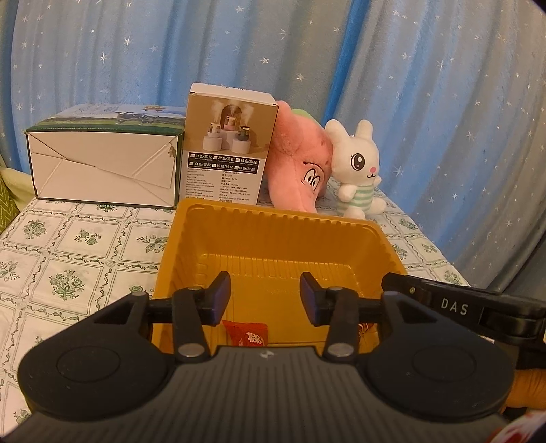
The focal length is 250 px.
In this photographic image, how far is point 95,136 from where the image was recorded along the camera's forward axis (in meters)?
0.298

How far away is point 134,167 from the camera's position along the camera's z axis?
13.35 inches

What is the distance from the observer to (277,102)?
15.02 inches

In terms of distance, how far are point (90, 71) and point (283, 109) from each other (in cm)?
64.4

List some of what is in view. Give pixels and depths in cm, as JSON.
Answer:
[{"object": "white-and-green carton", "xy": [102, 170], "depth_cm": 32.7}, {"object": "tan product box", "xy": [228, 150], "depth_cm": 37.9}, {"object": "white bunny plush", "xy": [358, 170], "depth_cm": 41.7}, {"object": "pink plush", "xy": [300, 170], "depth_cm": 42.8}, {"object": "orange plastic tray", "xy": [273, 212], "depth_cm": 31.7}, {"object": "red snack packet", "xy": [247, 335], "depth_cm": 22.4}]

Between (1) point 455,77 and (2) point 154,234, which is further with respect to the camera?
(1) point 455,77

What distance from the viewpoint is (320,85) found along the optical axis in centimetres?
53.1

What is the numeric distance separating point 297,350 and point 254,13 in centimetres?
68.9

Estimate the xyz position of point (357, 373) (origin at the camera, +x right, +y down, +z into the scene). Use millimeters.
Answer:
(22, 38, 50)

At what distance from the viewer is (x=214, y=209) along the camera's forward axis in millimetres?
302

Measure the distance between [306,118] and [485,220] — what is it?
38.27 inches

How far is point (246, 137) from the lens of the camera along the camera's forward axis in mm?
374

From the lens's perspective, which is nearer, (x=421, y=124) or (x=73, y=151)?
(x=73, y=151)

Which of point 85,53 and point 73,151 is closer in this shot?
point 73,151

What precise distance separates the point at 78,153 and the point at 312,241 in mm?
372

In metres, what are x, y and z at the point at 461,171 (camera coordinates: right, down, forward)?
(0.651, -0.147, 0.656)

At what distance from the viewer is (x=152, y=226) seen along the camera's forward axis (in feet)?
1.137

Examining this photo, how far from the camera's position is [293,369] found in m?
0.053
